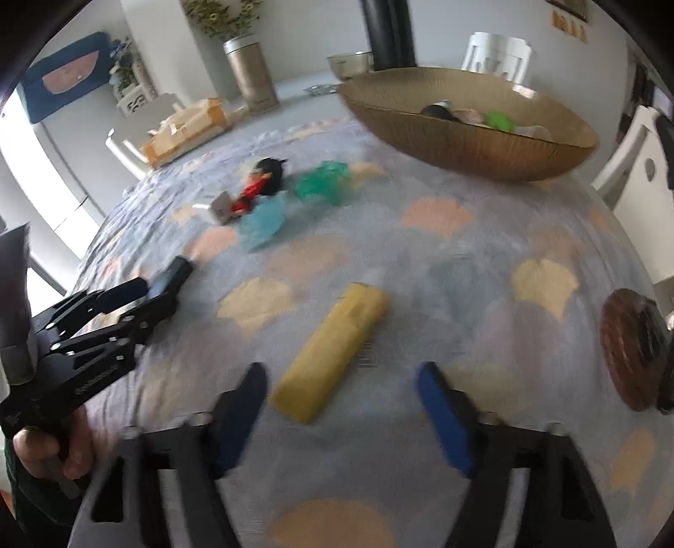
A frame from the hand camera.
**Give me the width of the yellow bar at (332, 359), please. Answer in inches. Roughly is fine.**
about 1 inch

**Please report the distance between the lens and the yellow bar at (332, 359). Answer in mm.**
about 123 millimetres

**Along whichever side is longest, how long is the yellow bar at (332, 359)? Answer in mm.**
about 81 millimetres

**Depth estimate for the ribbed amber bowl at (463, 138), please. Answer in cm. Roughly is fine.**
about 12 centimetres

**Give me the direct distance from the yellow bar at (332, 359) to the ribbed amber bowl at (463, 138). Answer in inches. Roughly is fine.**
about 6 inches

